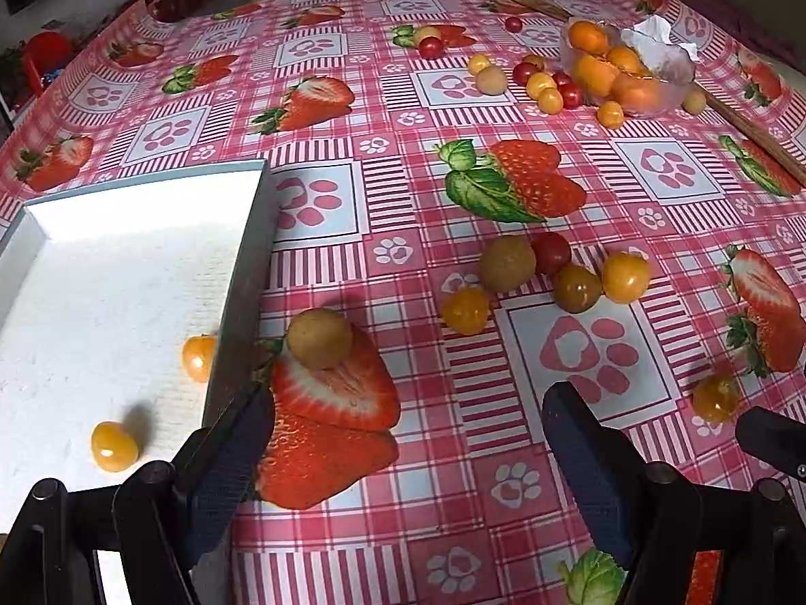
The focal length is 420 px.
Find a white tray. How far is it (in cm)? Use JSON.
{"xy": [63, 300], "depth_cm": 19.5}
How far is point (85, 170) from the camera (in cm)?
28.5
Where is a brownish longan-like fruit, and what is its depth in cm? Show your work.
Location: (320, 337)
Edges: (285, 338), (353, 338)
Span in pixels = 353 - 285 = 68 px
True span: about 2.8 cm
Distance from the camera = focal length * true span / span in pixels = 420 * 2.8 / 68 = 17.3 cm
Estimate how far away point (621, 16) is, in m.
0.47
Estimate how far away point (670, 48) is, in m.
0.29
